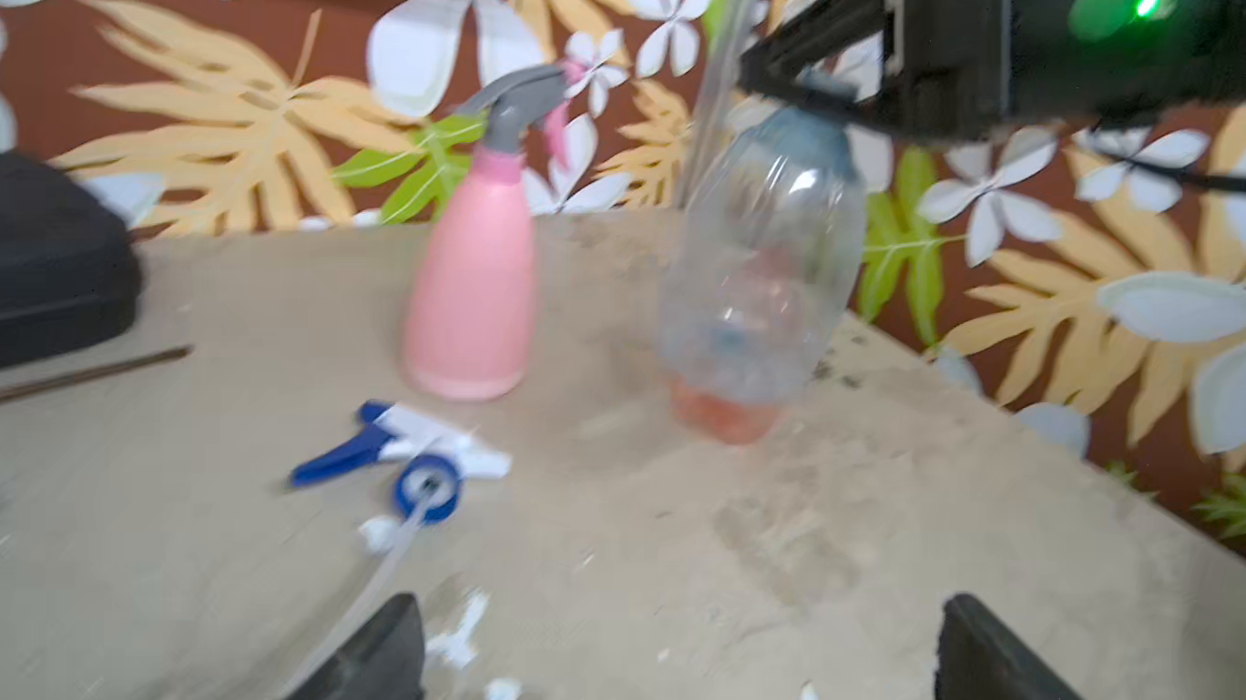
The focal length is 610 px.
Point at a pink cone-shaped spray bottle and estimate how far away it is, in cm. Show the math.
Position in the image: (471, 311)
Endpoints: (455, 399), (521, 70)
Span in the image = sqrt((521 - 455)**2 + (399 - 70)**2) = 336 px
Real span ~ 19.8 cm
Depth = focal length * real span / span in the image = 610 * 19.8 / 336 = 35.9 cm
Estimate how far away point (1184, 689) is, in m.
0.367
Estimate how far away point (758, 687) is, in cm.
29.0
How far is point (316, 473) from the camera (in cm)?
30.5
